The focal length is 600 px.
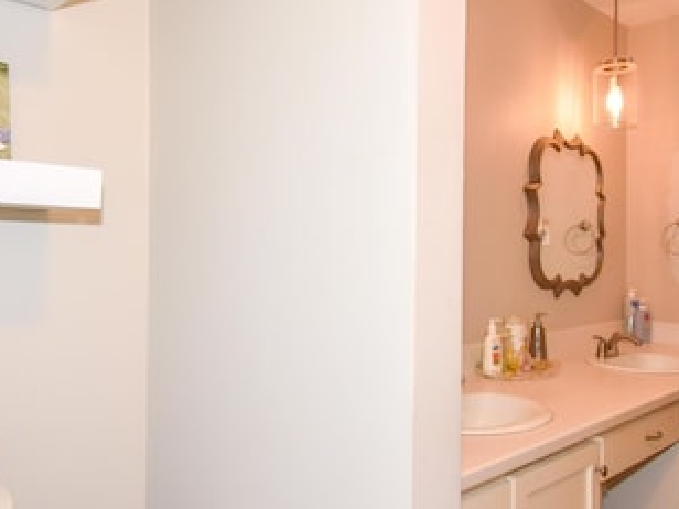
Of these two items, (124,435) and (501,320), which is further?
(501,320)

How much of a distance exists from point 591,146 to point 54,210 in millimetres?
2556

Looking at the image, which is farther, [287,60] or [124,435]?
[124,435]

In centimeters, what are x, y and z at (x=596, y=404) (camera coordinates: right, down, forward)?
(75, 44, 181)

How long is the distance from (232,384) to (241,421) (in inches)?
2.7

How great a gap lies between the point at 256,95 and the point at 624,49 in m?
2.82

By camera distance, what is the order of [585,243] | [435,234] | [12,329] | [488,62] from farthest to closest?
[585,243]
[488,62]
[12,329]
[435,234]

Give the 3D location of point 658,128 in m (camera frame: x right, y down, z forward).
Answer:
(1.61, -0.64, 3.17)

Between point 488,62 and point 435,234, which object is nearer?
point 435,234

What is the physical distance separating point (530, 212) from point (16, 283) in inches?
79.5

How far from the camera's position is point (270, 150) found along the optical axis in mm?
1014

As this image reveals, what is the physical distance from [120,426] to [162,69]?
77 centimetres

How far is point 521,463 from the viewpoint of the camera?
4.42 feet

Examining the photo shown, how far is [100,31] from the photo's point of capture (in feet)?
4.01

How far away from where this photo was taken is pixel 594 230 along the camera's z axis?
2925 mm

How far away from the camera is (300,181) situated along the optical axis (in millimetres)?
964

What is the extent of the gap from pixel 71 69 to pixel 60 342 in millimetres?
549

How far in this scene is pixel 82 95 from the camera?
119 cm

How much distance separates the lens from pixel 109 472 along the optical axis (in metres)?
1.24

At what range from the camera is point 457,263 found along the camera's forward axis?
0.90 metres

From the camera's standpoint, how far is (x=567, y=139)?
2.77m

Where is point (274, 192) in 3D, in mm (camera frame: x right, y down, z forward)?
(-113, -104, 1005)

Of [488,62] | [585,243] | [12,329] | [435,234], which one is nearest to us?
[435,234]
